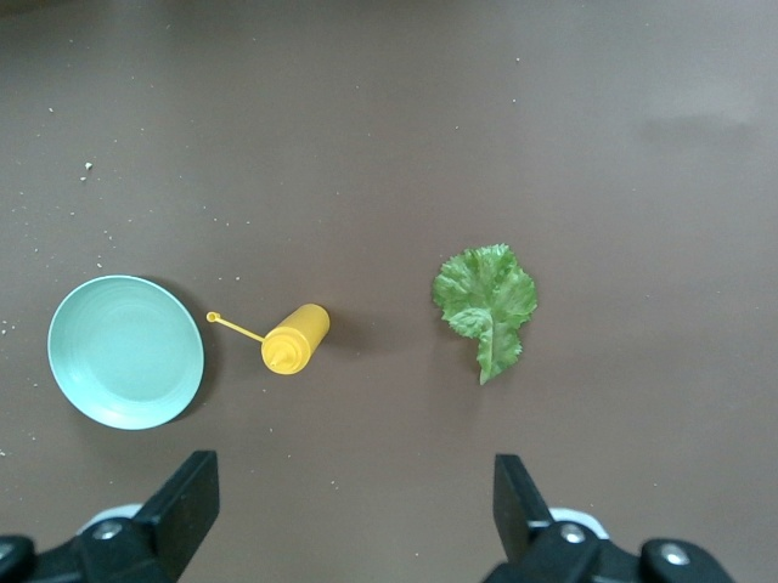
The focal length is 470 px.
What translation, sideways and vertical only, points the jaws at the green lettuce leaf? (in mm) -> right: 126, up: 11
